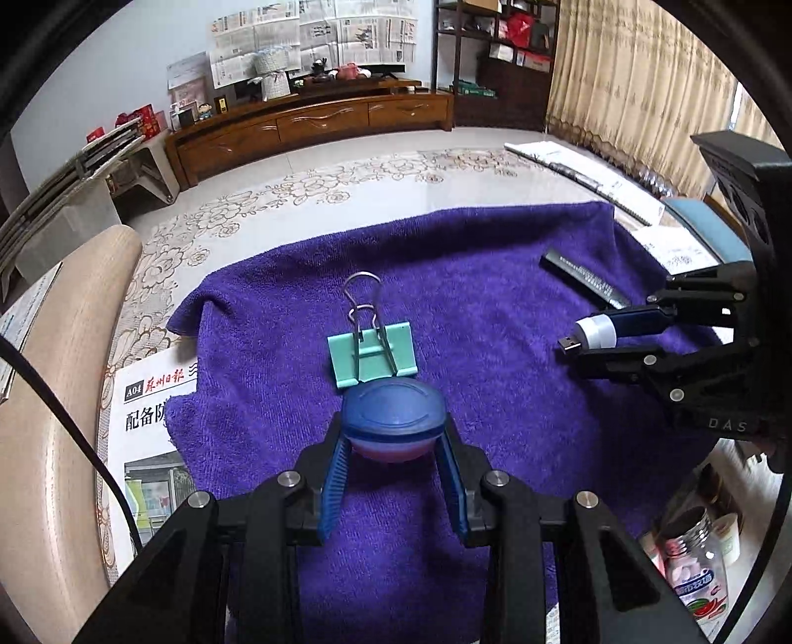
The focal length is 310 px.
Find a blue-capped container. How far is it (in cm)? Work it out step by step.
Location: (394, 411)
Edges: (341, 419), (445, 419)
Apparent size = 445 - 341 = 104 px
Physical size ~ 3.4 cm
Depth = focal length * physical size / apparent size = 310 * 3.4 / 104 = 10.1 cm
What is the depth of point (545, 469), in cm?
12.5
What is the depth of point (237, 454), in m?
0.110
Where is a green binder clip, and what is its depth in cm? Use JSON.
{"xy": [371, 354], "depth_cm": 14.9}
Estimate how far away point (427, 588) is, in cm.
9.6
